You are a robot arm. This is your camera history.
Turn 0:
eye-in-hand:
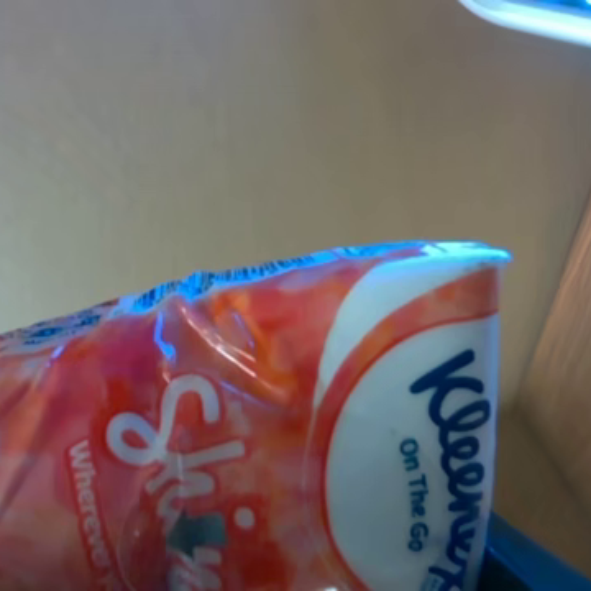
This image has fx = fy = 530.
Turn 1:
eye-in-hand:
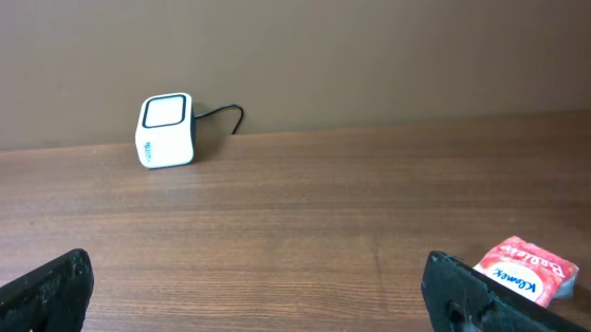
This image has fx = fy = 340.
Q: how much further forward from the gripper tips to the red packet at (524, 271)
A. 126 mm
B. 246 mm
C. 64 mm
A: A.
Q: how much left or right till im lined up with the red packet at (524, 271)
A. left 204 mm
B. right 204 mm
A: B.
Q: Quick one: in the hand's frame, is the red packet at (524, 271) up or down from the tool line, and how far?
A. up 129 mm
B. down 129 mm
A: B.
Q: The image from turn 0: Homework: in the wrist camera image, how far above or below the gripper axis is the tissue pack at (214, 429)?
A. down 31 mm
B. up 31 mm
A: B.
